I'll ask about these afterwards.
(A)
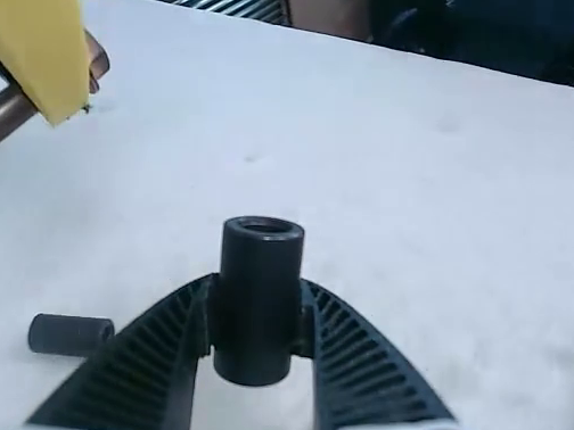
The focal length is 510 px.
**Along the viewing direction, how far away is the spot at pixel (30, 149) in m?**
approx. 0.348 m

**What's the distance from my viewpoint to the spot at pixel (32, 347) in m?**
approx. 0.221 m

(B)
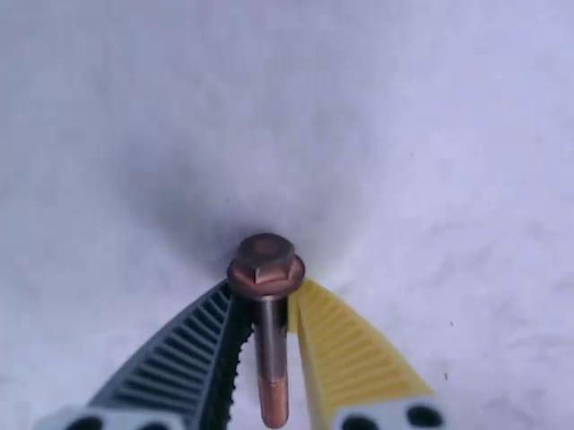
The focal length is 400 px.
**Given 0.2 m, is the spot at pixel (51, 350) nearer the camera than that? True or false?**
true

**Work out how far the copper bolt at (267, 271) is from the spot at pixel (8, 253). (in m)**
approx. 0.079 m

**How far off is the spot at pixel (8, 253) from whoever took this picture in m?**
approx. 0.119 m

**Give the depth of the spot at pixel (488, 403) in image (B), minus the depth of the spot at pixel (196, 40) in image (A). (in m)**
-0.324 m

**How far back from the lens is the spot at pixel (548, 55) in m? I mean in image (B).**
approx. 0.103 m

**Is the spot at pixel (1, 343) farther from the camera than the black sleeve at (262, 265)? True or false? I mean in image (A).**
true

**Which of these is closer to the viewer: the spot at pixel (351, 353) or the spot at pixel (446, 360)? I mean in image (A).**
the spot at pixel (351, 353)

